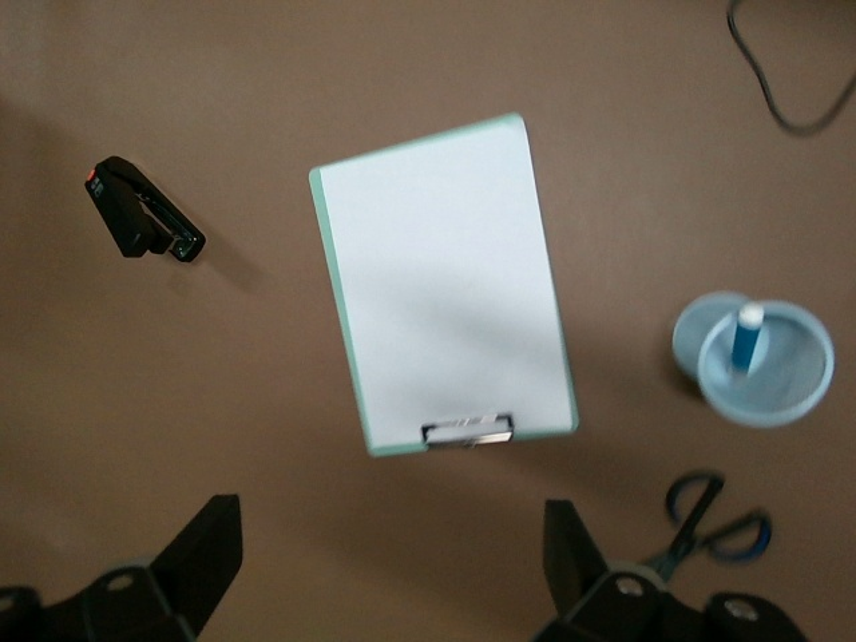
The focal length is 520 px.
(1) For the blue marker at (751, 317), give the up-or-down offset from the gripper's boresight in the wrist image.
Solution: 4.1 cm up
(2) Tell me the sideways distance I'd have to cover to line up with the scissors at (688, 542).
Solution: 26.2 cm right
(3) From the jaws, how far left or right is the blue marker at (751, 317)?
Solution: 23.4 cm right
(4) Based on the hand-eye camera, up or down to aim at the scissors at (688, 542)?
Solution: Down
